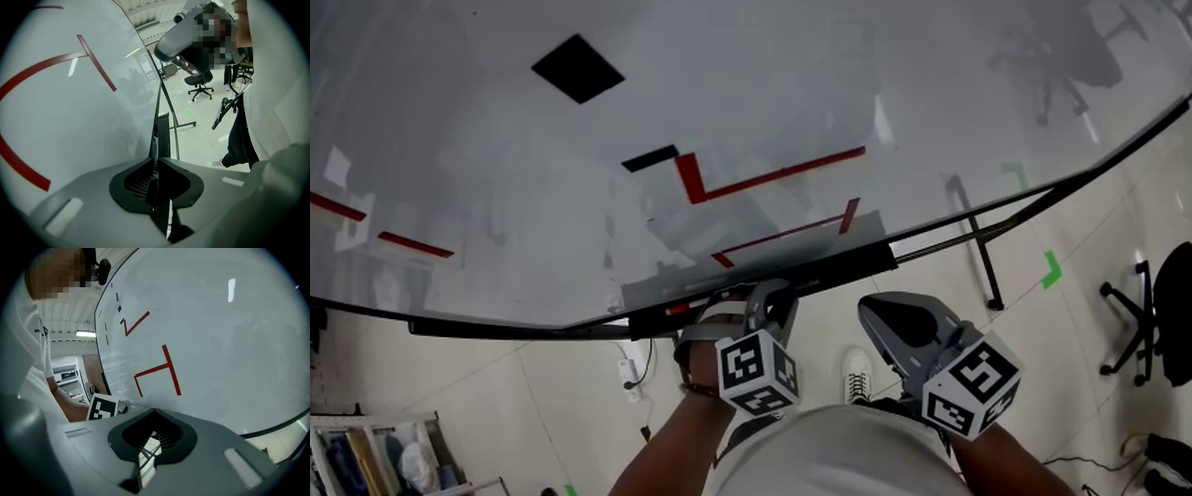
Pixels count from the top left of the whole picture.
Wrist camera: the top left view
<question>Is the distance from the camera to the thin dark whiteboard marker at (154, 148) smaller than the distance from the camera to the tray at (164, 133)?</question>
<answer>Yes</answer>
<question>Is the distance from the camera to the spot at pixel (143, 183) smaller than the distance from the camera to the spot at pixel (116, 84)?</question>
<answer>Yes</answer>
<question>Is the distance from the camera to the spot at pixel (132, 88) smaller than the distance from the camera to the spot at pixel (98, 147)?</question>
<answer>No</answer>
<question>Is the distance from the camera to the spot at pixel (193, 92) smaller than the distance from the camera to the spot at pixel (180, 131)?</question>
<answer>No</answer>
<question>Give an estimate of the distance between the tray at (164, 133) and the spot at pixel (180, 131). Give it in m.</question>
<answer>Best guess: 1.020 meters.</answer>
